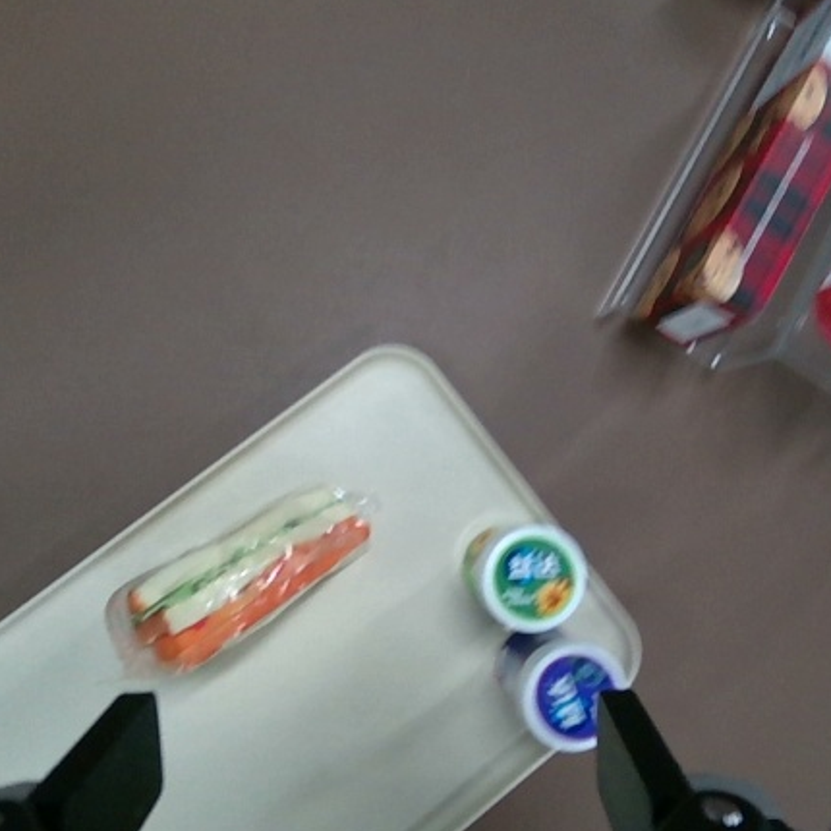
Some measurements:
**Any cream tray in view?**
Yes

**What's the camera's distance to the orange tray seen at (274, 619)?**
Can't see any orange tray

